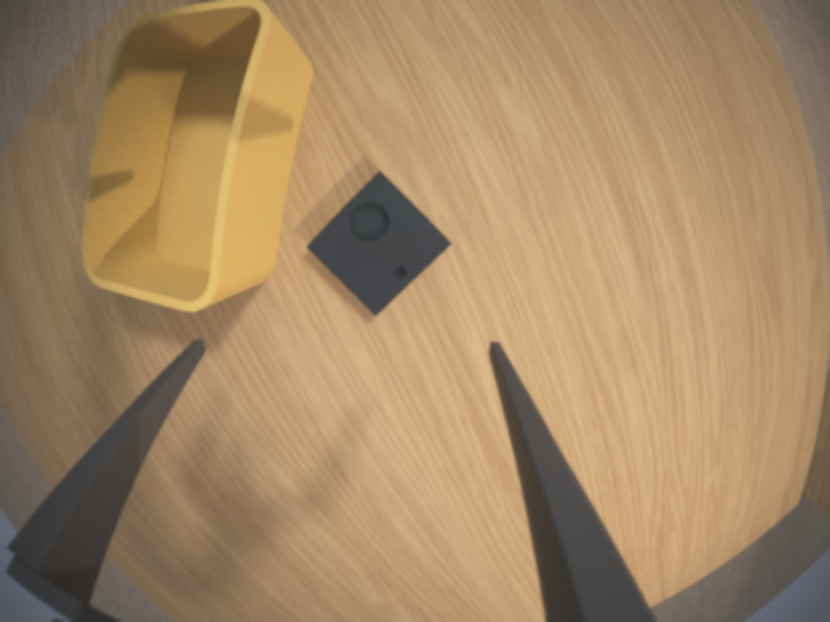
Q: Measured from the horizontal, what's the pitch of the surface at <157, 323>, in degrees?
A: 0
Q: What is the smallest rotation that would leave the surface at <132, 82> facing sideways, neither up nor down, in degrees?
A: 0
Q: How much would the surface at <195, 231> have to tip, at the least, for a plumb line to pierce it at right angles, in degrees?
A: 0
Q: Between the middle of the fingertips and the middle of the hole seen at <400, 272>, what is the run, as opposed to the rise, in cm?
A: 2
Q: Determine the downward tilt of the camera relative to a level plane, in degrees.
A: 76
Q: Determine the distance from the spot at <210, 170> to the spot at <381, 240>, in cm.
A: 14
